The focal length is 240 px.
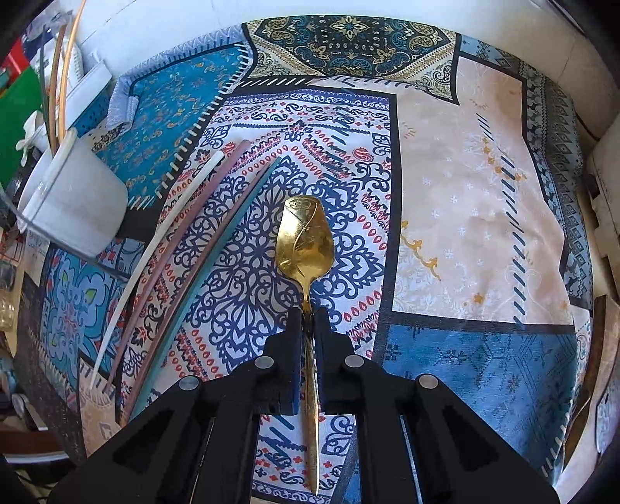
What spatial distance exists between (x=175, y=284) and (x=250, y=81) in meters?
0.227

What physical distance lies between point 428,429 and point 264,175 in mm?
164

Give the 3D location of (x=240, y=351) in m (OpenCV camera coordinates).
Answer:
(-0.036, 0.054, 0.125)

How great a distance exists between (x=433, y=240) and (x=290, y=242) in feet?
0.284

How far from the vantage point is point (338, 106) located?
0.584 feet

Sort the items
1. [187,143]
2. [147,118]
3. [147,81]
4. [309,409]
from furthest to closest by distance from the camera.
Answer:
[147,81] → [147,118] → [187,143] → [309,409]

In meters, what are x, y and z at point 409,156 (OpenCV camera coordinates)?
(0.078, -0.073, 0.152)

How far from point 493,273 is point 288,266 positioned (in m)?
0.133

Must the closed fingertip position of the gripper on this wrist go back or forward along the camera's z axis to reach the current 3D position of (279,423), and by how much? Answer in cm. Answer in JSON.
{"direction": "back", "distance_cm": 2.0}

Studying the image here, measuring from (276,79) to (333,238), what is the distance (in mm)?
197

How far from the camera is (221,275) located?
0.141m

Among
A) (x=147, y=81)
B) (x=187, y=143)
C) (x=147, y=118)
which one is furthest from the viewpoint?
(x=147, y=81)

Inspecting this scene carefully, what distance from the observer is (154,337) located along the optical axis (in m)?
0.132

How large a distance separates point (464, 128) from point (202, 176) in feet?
0.756

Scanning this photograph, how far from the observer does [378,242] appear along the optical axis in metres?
0.135

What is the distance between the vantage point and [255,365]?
0.076 m

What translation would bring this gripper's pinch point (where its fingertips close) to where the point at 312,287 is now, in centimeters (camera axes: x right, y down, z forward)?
(0.4, -1.9, 0.3)

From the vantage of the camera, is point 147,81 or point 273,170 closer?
point 273,170

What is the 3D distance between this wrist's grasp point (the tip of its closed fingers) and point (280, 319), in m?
0.014

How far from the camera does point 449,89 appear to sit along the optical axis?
0.588 ft

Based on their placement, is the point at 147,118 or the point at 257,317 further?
the point at 147,118

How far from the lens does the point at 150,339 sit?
0.433 ft

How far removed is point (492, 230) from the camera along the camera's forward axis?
0.420 ft

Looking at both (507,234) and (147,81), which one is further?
(147,81)

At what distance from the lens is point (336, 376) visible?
7.3cm

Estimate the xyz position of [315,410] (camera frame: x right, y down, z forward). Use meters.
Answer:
(0.007, 0.083, 0.109)

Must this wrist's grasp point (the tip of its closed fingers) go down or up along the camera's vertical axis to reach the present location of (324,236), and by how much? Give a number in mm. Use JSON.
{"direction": "up", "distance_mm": 47}
